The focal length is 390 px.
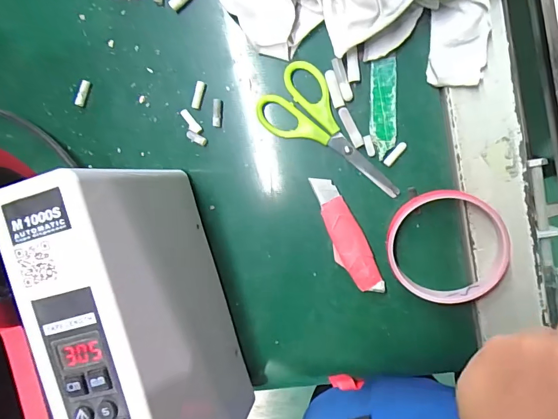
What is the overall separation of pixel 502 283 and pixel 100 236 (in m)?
0.29

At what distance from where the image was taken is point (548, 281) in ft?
0.99

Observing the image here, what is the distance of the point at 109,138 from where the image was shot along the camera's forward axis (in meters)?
0.35

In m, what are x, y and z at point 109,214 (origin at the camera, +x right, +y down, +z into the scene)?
(-0.092, 0.003, 0.214)

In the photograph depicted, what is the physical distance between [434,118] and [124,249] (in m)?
0.24

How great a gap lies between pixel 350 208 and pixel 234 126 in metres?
0.12

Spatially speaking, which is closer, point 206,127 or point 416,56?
point 416,56

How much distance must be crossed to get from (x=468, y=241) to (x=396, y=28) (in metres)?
0.17

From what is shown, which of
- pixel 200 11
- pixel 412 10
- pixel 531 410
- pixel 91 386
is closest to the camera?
pixel 531 410

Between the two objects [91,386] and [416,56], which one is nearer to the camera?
[91,386]

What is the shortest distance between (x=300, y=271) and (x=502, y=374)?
16.8 centimetres

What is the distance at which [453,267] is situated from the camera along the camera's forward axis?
0.31 m

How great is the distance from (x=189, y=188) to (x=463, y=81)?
225 millimetres

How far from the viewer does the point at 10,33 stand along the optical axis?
358 millimetres

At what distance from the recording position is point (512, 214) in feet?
0.97

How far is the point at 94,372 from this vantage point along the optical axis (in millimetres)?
201

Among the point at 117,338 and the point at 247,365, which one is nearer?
the point at 117,338

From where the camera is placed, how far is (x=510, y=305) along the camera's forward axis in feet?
1.00

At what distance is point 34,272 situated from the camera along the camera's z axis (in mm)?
201

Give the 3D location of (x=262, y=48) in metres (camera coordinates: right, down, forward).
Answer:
(-0.013, -0.126, 0.310)

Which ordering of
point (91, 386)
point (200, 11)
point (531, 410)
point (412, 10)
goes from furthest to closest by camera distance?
point (200, 11) → point (412, 10) → point (91, 386) → point (531, 410)

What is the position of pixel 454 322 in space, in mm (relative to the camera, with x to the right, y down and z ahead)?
(139, 89, 311)

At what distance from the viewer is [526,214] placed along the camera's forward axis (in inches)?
11.58
